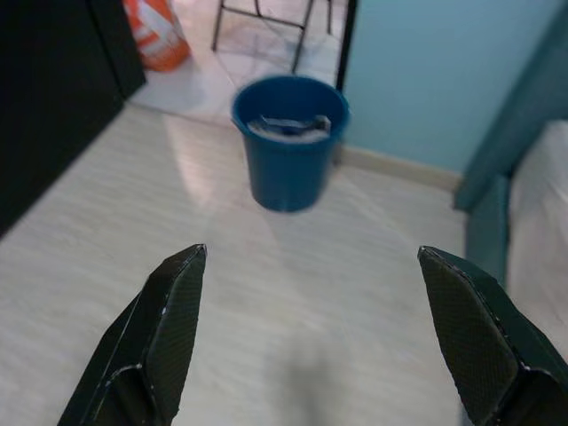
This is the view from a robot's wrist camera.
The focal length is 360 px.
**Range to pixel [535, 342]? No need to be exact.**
Roughly 0.07 metres from the viewpoint.

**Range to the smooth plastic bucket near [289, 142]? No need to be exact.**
Roughly 0.79 metres from the viewpoint.

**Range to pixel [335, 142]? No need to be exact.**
Roughly 0.81 metres from the viewpoint.

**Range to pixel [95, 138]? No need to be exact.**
Roughly 1.15 metres from the viewpoint.

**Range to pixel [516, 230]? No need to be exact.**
Roughly 0.69 metres from the viewpoint.

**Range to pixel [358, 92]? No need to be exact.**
Roughly 0.93 metres from the viewpoint.

